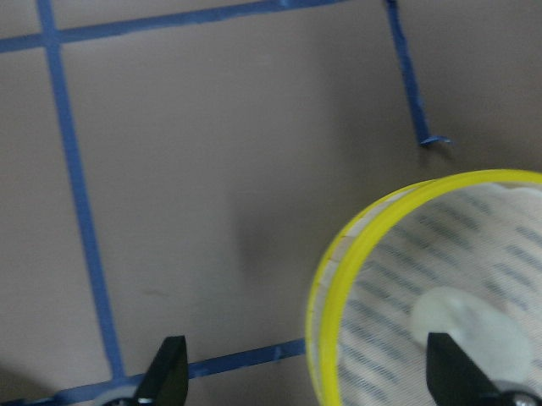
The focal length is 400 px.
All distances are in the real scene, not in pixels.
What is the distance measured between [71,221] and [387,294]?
0.214 meters

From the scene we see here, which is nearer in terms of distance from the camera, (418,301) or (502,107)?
(418,301)

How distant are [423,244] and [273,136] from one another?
0.122 m

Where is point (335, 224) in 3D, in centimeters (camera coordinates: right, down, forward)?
(4.1, 1.5, 28.1)

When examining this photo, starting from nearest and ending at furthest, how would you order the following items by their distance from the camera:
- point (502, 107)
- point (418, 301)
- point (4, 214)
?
point (418, 301) → point (4, 214) → point (502, 107)

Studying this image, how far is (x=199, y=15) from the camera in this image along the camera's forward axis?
0.913 feet

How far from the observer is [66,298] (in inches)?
10.56

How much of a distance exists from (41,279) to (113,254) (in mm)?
51

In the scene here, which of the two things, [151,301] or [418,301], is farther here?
[151,301]

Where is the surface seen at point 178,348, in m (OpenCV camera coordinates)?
(-0.034, 0.049, 0.133)

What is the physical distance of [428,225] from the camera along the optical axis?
244mm

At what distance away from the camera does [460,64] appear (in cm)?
28.9

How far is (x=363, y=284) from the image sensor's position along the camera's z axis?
0.792 ft

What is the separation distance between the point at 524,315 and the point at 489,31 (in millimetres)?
202

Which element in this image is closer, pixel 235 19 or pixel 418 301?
pixel 418 301

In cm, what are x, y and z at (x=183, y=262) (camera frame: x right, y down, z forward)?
(-6.5, 4.1, 27.3)

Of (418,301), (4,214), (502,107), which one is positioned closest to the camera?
(418,301)

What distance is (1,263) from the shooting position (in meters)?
0.266

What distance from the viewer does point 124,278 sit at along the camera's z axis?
27.1cm

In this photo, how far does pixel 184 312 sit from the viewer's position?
27.2 cm

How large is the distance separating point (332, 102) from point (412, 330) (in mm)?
161

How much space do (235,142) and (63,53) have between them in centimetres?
13.3

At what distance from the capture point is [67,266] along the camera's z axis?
269 millimetres
